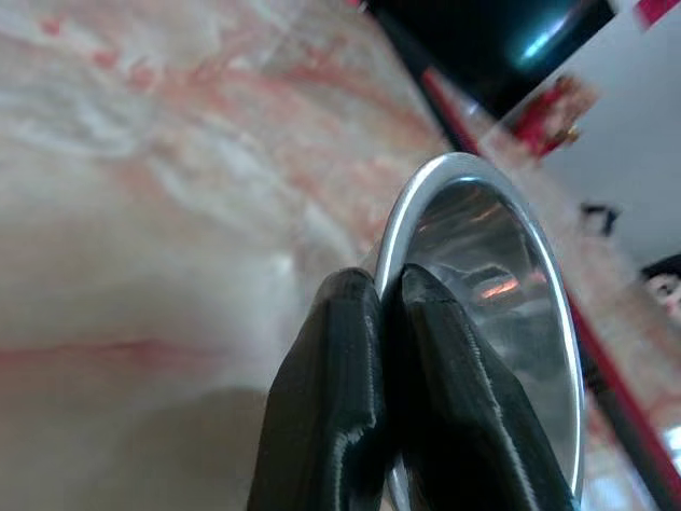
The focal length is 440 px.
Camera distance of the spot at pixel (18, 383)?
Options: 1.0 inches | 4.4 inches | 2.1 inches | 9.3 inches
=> 4.4 inches
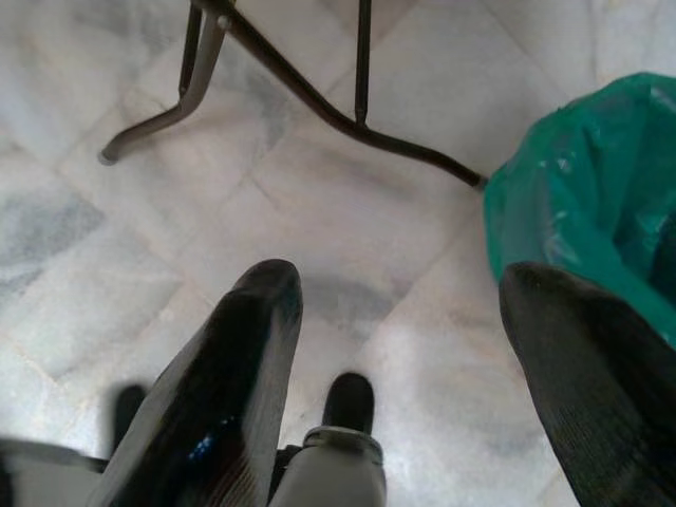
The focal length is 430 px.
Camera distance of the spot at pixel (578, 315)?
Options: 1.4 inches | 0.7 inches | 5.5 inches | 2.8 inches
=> 2.8 inches
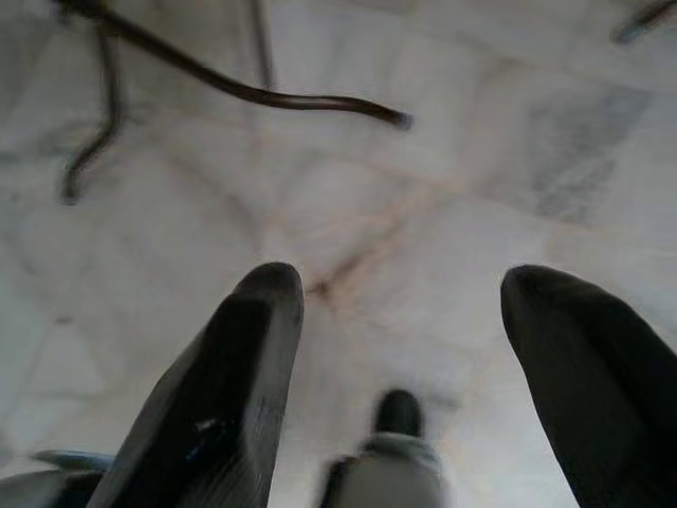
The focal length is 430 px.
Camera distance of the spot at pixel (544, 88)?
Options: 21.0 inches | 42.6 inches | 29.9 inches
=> 29.9 inches
